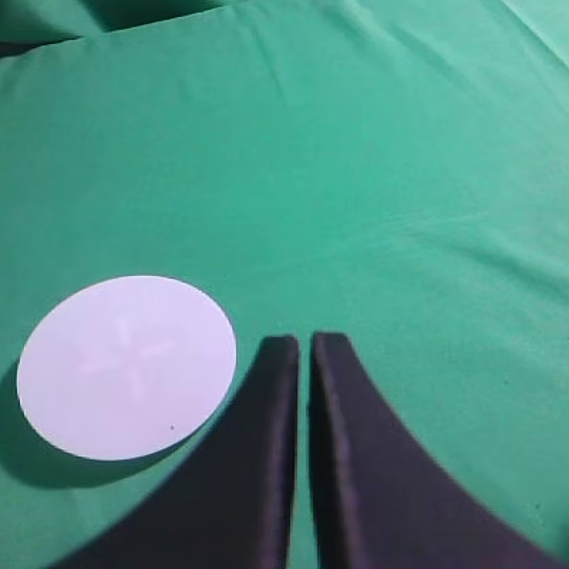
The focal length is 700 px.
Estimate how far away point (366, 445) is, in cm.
8.2
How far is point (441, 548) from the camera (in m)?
0.06
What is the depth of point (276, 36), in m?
0.65
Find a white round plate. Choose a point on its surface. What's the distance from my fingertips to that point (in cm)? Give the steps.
Where the fingertips would meet: pixel (308, 388), depth ≈ 12.0 cm
White round plate: pixel (125, 369), depth ≈ 38.5 cm
Ahead = object depth - fingertip depth = 38.5 - 12.0 = 26.5 cm
Right of the fingertips ≈ -9.5 cm
Down from the fingertips ≈ 5.9 cm
Straight-line distance = √(ahead² + right² + down²) = √(26.5² + (-9.5)² + 5.9²) = 28.8 cm
